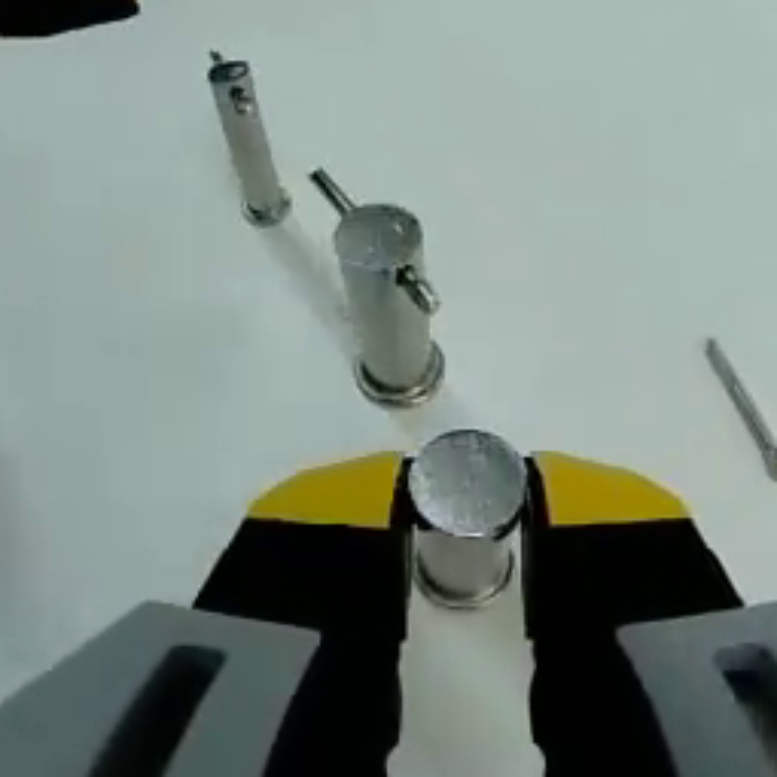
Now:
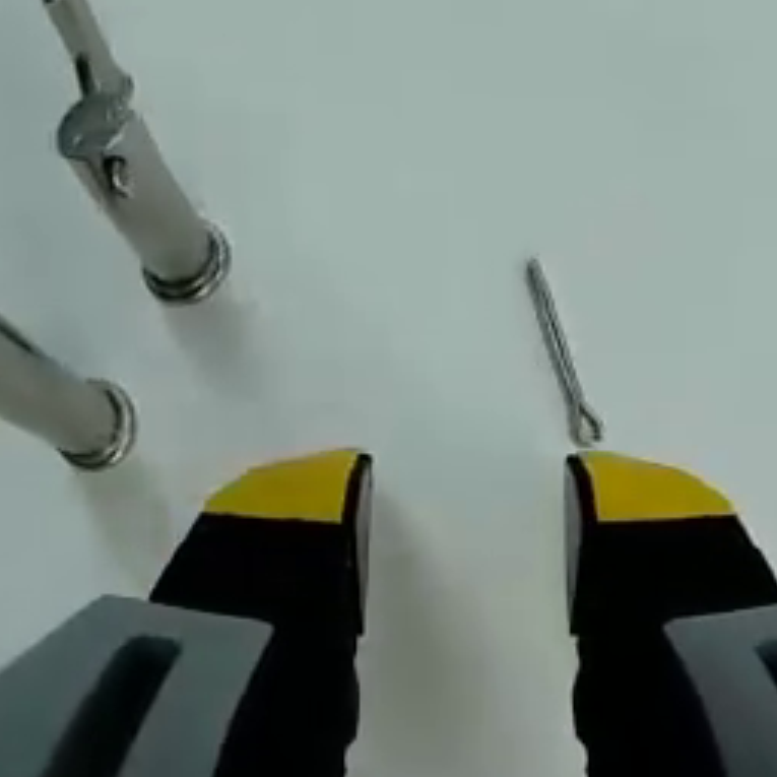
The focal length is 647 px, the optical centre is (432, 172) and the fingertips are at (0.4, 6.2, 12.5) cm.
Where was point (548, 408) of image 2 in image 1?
[741, 454]
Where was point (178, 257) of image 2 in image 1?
[402, 366]
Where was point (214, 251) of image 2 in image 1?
[433, 362]
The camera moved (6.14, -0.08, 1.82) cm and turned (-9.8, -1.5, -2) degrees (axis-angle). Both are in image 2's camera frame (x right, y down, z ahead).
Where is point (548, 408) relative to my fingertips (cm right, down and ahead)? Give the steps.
Match in image 1: (741, 454)
Lens distortion: too large to triangulate
Estimated depth ≈ 15.1 cm
Right of the camera ≈ 2.9 cm
Down from the camera ≈ 5.8 cm
Offset = (right, down, depth) - fingertips = (2.9, 5.8, 15.1) - (0.4, 6.2, 12.5) = (2.5, -0.4, 2.6) cm
Between the fingers? no
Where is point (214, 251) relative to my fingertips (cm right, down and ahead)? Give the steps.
Match in image 1: (433, 362)
Lens distortion: small
Without the rotation = (433, 362) rotated by (9.8, 1.5, 2) degrees = (445, 247)
Disparity in x = 445 - 214 = 231 px
Pixels from centre = 445 - 432 = 13 px
Depth = (focal length × move right - pixels from centre × move ahead) / disparity = (647 × 6.14 - 13 × 1.82) / 231 = (3972.58 - 23.66) / 231 = 3948.92 / 231 = 17.1 cm
Right of the camera ≈ -6.0 cm
Down from the camera ≈ 2.2 cm
Offset = (right, down, depth) - fingertips = (-6.0, 2.2, 17.1) - (0.4, 6.2, 12.5) = (-6.4, -4.0, 4.6) cm
Between the fingers? no
